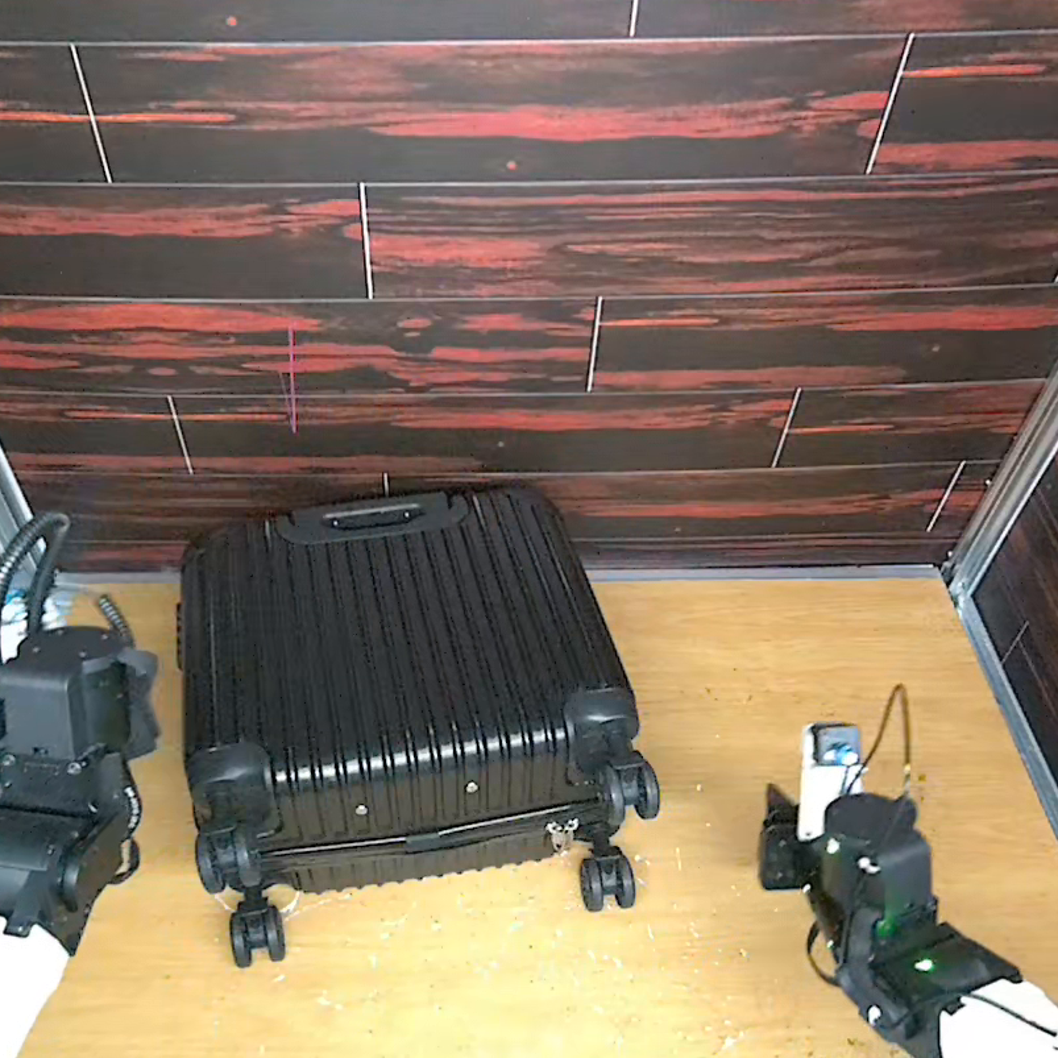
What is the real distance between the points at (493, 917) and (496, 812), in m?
0.144
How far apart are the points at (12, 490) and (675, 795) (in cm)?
84.8
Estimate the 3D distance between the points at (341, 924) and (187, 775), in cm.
23.8
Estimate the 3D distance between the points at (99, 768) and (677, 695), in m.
0.728
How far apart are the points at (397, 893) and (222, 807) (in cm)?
23.2
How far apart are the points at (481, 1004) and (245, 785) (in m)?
0.306
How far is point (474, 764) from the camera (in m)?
0.801
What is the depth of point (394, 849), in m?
0.856
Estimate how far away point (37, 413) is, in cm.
107.0
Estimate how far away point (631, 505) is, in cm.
116.4
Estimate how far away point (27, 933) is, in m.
0.466
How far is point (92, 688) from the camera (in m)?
0.528
